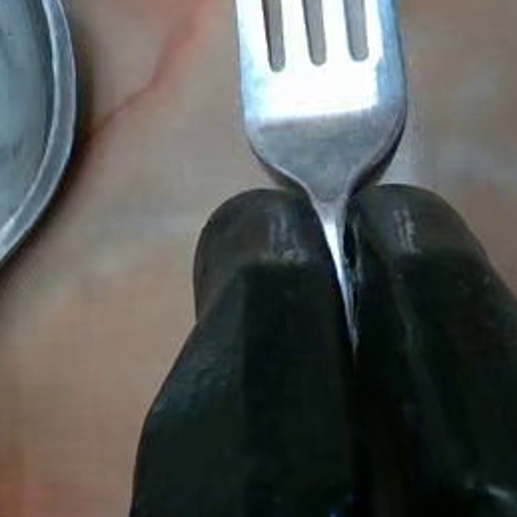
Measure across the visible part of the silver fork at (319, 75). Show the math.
Real size ≈ 2.4 cm
Endpoints: (242, 81), (401, 70)
Size in pixels = sqrt((401 - 242)^2 + (81 - 70)^2) = 159 px
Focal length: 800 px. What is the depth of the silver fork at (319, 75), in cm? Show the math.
Distance = focal length * real size / size in pixels = 800 * 2.4 / 159 = 12.1 cm
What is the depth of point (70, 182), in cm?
12.5
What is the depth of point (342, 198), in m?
0.115
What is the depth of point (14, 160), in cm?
11.8
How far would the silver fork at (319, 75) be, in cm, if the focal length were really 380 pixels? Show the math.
Distance = focal length * real size / size in pixels = 380 * 2.4 / 159 = 5.7 cm
